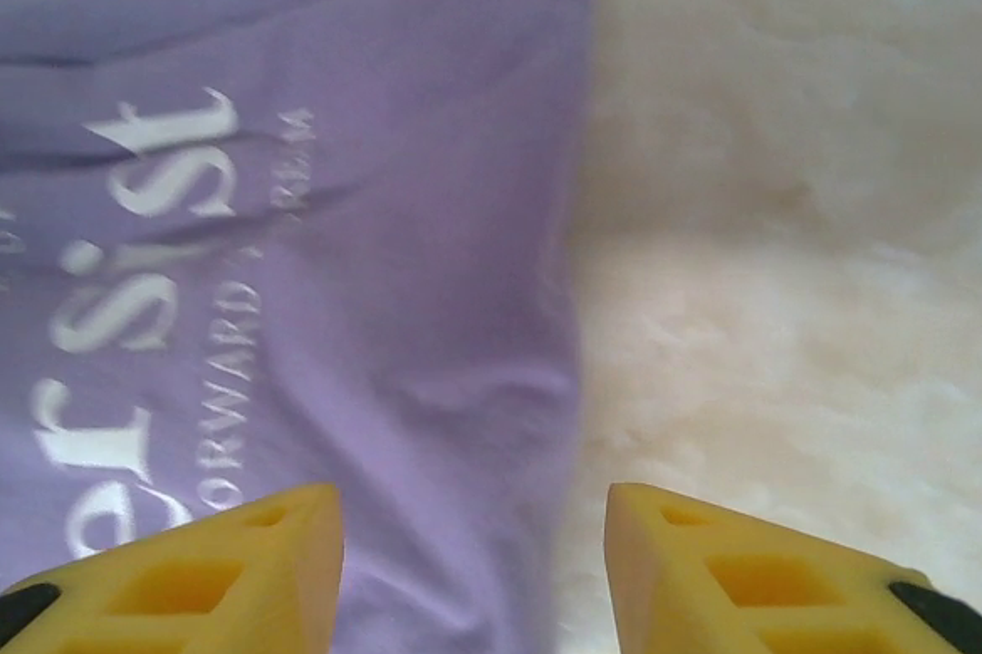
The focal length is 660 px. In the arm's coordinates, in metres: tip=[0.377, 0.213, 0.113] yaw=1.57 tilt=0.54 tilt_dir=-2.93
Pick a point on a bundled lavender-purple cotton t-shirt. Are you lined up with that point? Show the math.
Bundled lavender-purple cotton t-shirt: at (252, 205)
Spot straight below the gripper: (510, 425)
Offset right in the image ≈ -0.074 m
Offset up in the image ≈ 0.061 m
Image right, in the arm's axes = (cos(yaw), sin(yaw)) = (cos(1.57), sin(1.57)) = (0.001, 1.000)
Image up, in the arm's axes = (-sin(yaw), cos(yaw)) = (-1.000, 0.001)
Move = offset right * image right + offset up * image up = -0.074 * (0.001, 1.000) + 0.061 * (-1.000, 0.001) = (-0.061, -0.074) m
New position = tip + move = (0.377, 0.213) + (-0.061, -0.074) = (0.316, 0.139) m
Distance to move = sqrt((-0.061)^2 + (-0.074)^2) = 0.096 m
Lined up (within 0.02 m)? 0.096 >= 0.02, so no
